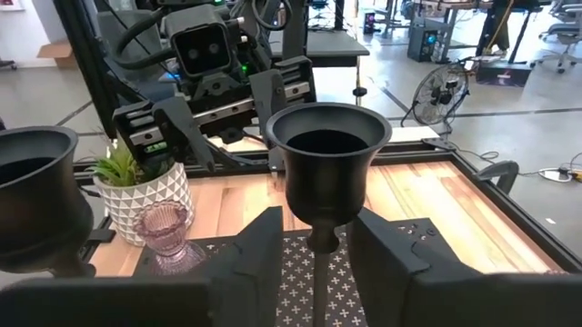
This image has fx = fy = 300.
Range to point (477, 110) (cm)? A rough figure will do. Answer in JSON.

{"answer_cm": 305}

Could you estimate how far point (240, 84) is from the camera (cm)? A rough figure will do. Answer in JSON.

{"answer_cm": 27}

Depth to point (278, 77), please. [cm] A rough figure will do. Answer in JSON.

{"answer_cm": 26}

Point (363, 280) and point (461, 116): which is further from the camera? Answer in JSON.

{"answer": "point (461, 116)"}

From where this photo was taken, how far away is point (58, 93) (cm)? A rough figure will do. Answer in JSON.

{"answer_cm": 372}

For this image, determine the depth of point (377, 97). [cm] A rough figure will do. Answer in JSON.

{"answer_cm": 340}

